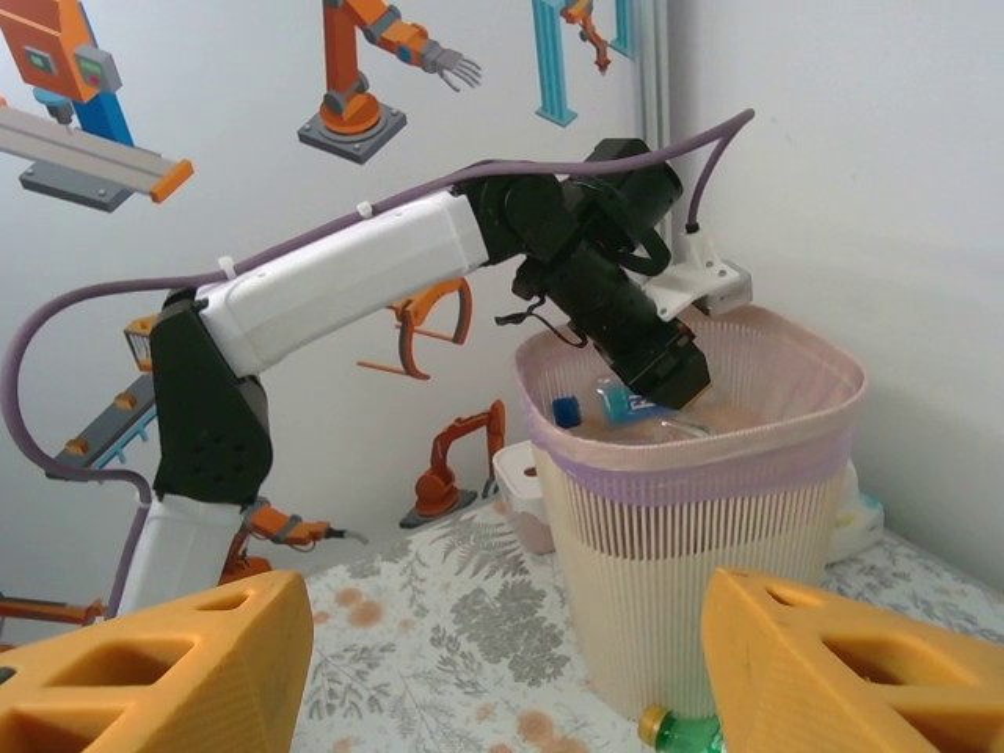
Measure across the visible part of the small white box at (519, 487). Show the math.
True size ≈ 13.8 cm
Opposite edges: (510, 446), (534, 552)
Size in the image = √((534 − 510)² + (552 − 446)²) = 109 px
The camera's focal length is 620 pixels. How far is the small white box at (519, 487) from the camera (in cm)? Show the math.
Depth = focal length × true size ÷ size in the image = 620 × 13.8 ÷ 109 = 78.5 cm
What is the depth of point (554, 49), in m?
0.769
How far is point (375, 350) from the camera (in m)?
0.796
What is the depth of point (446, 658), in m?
0.631
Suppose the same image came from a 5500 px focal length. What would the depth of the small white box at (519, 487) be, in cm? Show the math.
Depth = focal length × true size ÷ size in the image = 5500 × 13.8 ÷ 109 = 696.3 cm
